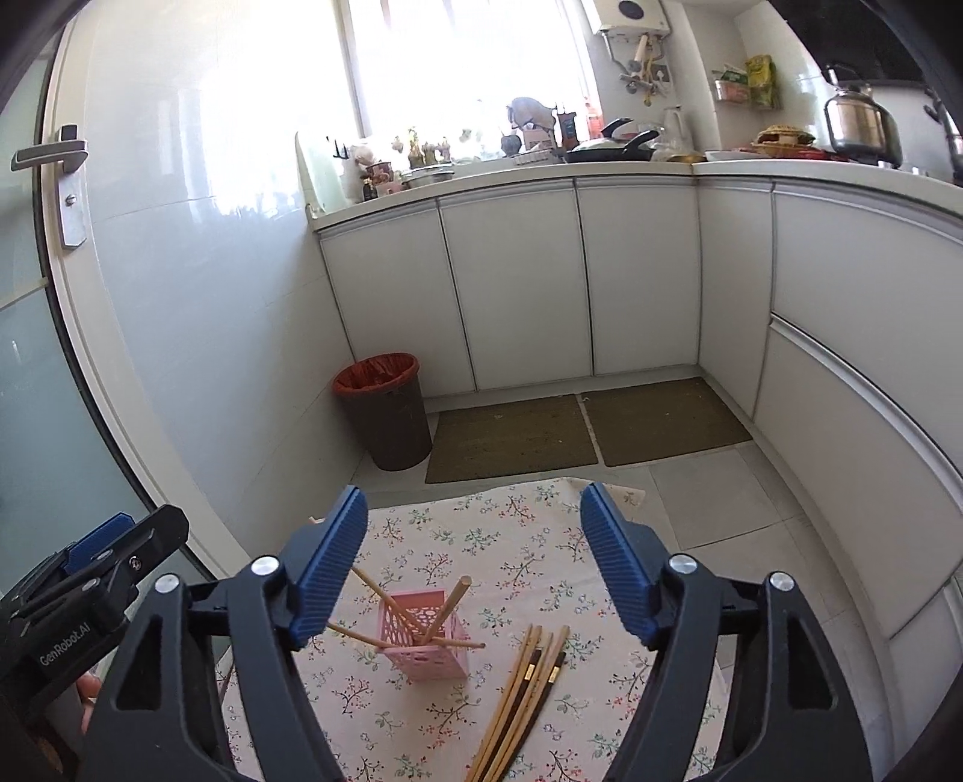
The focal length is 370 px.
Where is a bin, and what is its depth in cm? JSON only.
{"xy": [386, 409], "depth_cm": 99.6}
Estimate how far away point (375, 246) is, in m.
1.031
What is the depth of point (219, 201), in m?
0.585
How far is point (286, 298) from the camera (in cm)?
86.2
